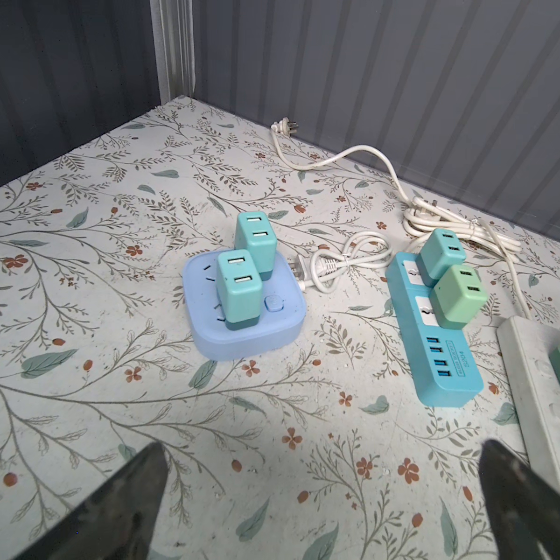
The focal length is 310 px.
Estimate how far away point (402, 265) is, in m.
0.354
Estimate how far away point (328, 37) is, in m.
0.490
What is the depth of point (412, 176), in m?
0.590
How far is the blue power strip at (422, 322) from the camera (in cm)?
29.7
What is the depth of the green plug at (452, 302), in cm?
27.5
